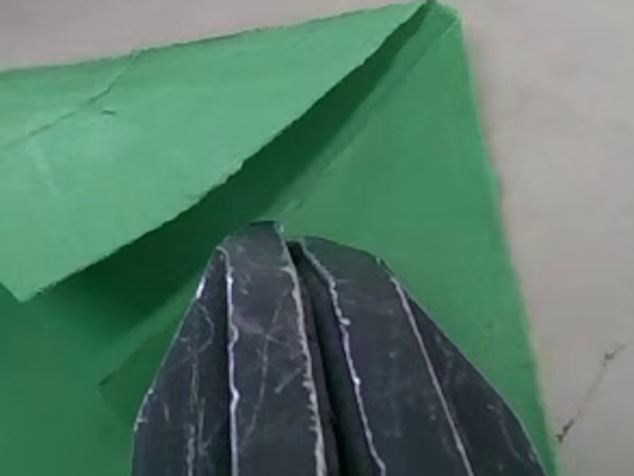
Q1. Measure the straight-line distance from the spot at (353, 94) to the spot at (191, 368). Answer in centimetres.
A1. 6.6 centimetres

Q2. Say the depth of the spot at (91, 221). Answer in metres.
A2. 0.103 metres

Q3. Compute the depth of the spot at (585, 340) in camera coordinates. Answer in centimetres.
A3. 11.1 centimetres

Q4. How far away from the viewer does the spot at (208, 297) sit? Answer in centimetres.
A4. 7.8 centimetres

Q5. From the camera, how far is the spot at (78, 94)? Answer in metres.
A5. 0.128 metres

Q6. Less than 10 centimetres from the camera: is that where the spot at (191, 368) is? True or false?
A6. true

